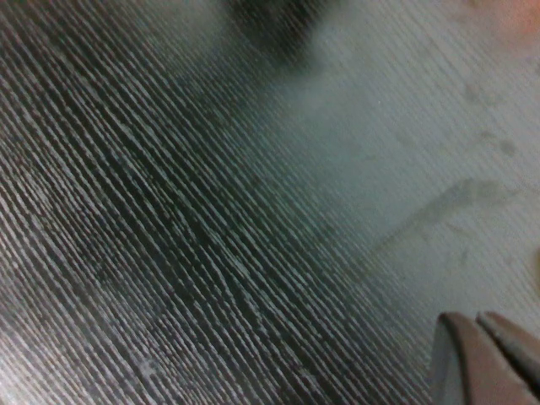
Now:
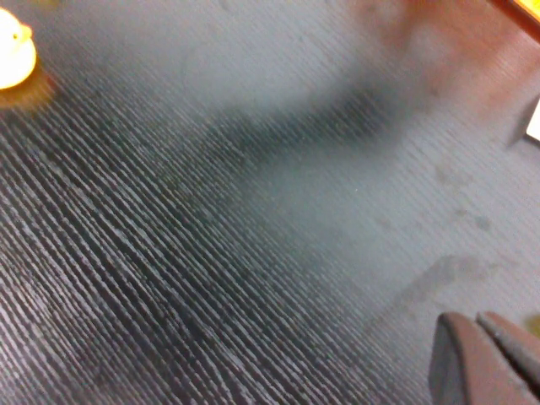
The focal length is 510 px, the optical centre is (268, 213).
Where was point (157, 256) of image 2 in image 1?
[164, 156]
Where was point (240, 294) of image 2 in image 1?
[249, 202]
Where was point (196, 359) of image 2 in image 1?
[200, 263]
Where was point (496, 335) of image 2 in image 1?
on the gripper
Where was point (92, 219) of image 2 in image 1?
[96, 111]
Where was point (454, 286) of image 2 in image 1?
[470, 210]
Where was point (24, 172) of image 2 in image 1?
[25, 55]
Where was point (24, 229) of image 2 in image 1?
[24, 116]
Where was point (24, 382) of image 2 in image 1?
[24, 272]
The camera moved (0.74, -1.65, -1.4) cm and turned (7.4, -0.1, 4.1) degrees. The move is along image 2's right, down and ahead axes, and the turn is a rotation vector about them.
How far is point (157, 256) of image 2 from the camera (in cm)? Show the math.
Same point in image 1: (164, 156)
Lens distortion: small
Without the rotation = (164, 156) rotated by (-7.4, 0.1, -4.1) degrees = (164, 230)
Disparity in y = 230 - 256 = -26 px
Pixels from centre = 230 - 213 = 17 px
Depth = (focal length · move down - pixels from centre · move ahead) / disparity = (510 · (-1.65) - 17 · (-1.4)) / (-26) = (-841.5 - (-23.8)) / (-26) = -817.7 / (-26) = 31.5 cm
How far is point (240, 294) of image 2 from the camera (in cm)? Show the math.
Same point in image 1: (249, 202)
Lens distortion: small
Without the rotation = (249, 202) rotated by (-7.4, 0.1, -4.1) degrees = (251, 269)
Disparity in y = 269 - 294 = -25 px
Pixels from centre = 269 - 213 = 56 px
Depth = (focal length · move down - pixels from centre · move ahead) / disparity = (510 · (-1.65) - 56 · (-1.4)) / (-25) = (-841.5 - (-78.4)) / (-25) = -763.1 / (-25) = 30.5 cm
